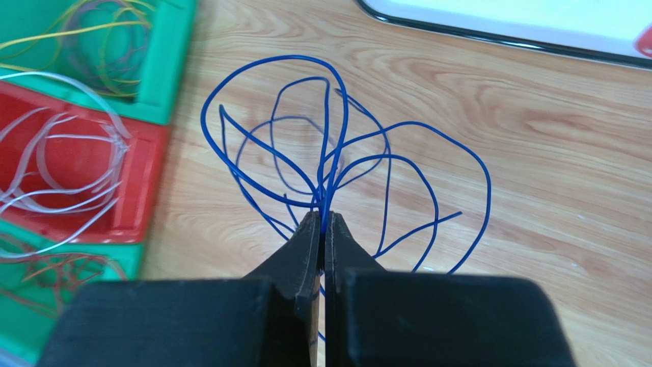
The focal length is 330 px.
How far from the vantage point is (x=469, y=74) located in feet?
0.902

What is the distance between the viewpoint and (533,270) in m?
0.277

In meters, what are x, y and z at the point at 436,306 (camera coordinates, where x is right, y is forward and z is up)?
(0.011, 0.032, -0.012)

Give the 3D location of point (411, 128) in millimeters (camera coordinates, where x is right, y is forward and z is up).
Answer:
(79, 289, 47)

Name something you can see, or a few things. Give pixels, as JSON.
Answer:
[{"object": "blue-purple cable", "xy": [328, 195]}]

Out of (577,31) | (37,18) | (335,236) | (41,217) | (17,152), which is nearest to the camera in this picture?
(335,236)

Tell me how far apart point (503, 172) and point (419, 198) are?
72mm

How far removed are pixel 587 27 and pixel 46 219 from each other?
0.481m

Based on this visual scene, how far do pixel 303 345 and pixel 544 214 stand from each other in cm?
28.2

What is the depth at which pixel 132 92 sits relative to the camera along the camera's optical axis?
33.9cm

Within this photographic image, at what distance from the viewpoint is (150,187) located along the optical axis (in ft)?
1.050

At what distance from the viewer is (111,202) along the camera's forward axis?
0.304 m

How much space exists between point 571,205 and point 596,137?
0.057 meters

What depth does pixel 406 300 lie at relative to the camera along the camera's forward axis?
0.107 ft

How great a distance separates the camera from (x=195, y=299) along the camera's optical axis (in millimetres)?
33

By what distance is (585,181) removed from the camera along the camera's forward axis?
0.863 feet

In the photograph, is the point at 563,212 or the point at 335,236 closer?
the point at 335,236

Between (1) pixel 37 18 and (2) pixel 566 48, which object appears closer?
(2) pixel 566 48
